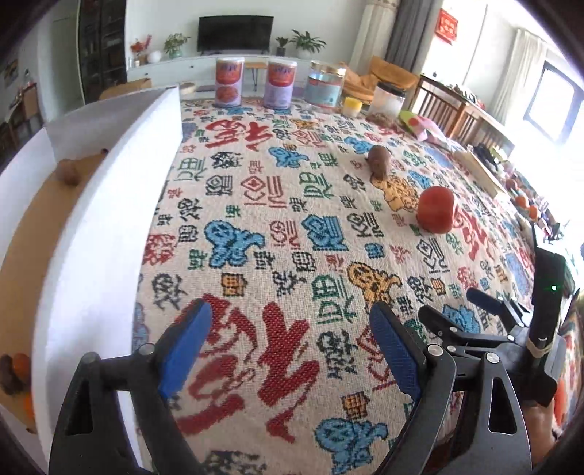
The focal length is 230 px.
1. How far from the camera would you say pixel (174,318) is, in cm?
16.1
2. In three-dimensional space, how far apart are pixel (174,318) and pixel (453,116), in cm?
237.8
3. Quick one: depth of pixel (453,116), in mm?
1415
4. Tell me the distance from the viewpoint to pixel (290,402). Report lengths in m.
0.137
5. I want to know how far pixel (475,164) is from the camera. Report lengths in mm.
466
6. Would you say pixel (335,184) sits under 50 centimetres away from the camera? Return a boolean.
True
